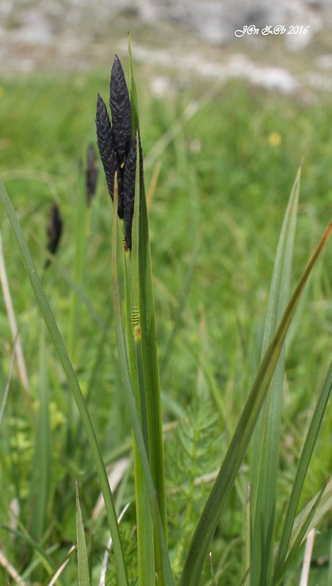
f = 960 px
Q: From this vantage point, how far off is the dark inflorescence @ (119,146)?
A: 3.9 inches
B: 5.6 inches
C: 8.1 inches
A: B: 5.6 inches
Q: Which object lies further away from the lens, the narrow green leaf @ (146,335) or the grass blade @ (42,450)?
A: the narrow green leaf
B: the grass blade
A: B: the grass blade
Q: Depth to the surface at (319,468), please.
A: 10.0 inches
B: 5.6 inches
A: A: 10.0 inches
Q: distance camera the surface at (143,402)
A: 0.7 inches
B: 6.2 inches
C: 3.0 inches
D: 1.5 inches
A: B: 6.2 inches
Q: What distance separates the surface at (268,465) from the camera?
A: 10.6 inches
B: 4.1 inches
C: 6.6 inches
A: C: 6.6 inches
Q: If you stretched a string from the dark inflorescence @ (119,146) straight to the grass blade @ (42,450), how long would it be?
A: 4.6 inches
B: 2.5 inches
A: A: 4.6 inches
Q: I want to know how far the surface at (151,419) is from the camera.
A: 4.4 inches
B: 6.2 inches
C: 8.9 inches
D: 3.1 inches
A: B: 6.2 inches
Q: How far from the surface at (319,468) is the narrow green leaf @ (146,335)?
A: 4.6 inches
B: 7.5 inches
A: A: 4.6 inches
